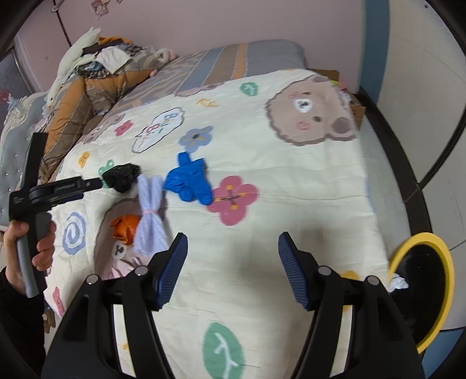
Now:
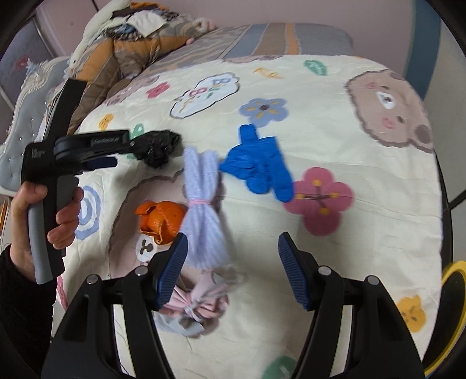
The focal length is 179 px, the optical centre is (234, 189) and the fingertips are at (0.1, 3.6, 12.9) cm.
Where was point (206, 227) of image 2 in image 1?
[153, 228]
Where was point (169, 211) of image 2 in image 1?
[130, 220]
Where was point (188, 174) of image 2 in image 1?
[141, 194]
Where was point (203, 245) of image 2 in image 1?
[152, 240]
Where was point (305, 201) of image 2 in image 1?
[221, 202]
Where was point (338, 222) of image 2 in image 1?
[245, 214]
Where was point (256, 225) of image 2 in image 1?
[188, 224]
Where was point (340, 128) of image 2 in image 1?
[253, 141]
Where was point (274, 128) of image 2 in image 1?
[201, 151]
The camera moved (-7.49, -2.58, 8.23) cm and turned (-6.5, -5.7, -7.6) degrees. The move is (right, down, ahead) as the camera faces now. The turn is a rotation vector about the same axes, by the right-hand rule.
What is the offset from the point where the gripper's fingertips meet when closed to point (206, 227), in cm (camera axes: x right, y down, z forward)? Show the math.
Match in image 1: (153, 228)
Lens distortion: too large to triangulate
Depth by eye ~ 18.8 cm
Right of the camera = (x - centre x) * depth / focal length = (206 - 234) * 18.8 / 179 = -2.9 cm
Down from the camera = (y - centre y) * depth / focal length = (227 - 189) * 18.8 / 179 = 4.0 cm
Offset = (right, down, depth) - fingertips = (-2.9, 4.0, 18.8) - (0.1, 3.6, 12.9) = (-3.0, 0.4, 5.9) cm
Between the fingers? no
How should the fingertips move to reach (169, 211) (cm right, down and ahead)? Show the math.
Match in image 1: (130, 220)
Lens distortion: too large to triangulate
Depth by eye ~ 20.4 cm
Right of the camera ~ -7.8 cm
Down from the camera ~ 2.6 cm
Offset = (right, down, depth) - fingertips = (-7.8, 2.6, 20.4) - (0.1, 3.6, 12.9) = (-7.9, -1.0, 7.5) cm
Between the fingers? no
